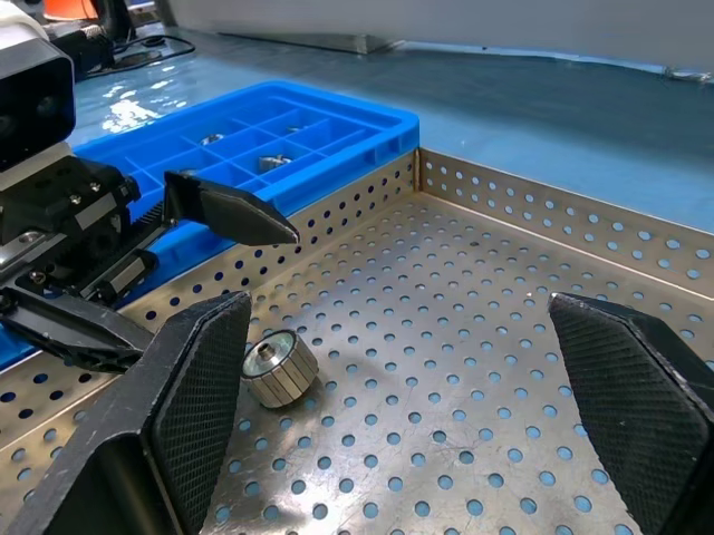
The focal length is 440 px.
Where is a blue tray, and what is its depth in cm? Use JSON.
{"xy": [293, 130], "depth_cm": 42.2}
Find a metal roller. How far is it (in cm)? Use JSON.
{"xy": [281, 368], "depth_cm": 20.8}
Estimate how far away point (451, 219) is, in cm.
33.0
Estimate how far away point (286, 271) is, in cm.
30.4
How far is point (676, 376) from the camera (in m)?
0.064
